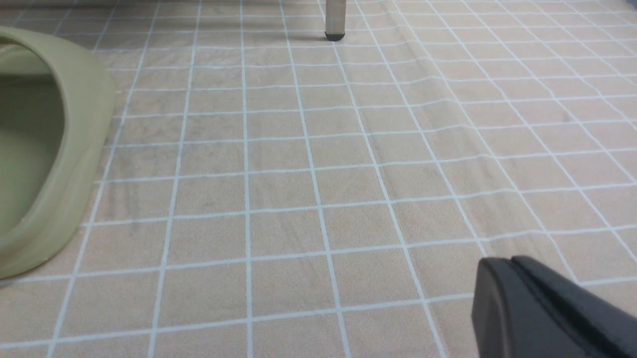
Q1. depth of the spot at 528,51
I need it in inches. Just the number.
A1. 19

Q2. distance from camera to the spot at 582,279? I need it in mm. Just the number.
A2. 270

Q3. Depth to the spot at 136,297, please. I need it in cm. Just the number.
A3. 25

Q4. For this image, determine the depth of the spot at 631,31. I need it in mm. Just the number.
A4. 546

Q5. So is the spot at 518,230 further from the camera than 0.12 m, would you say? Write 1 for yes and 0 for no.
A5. 1

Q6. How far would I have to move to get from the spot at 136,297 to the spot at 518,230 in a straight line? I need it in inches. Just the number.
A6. 9

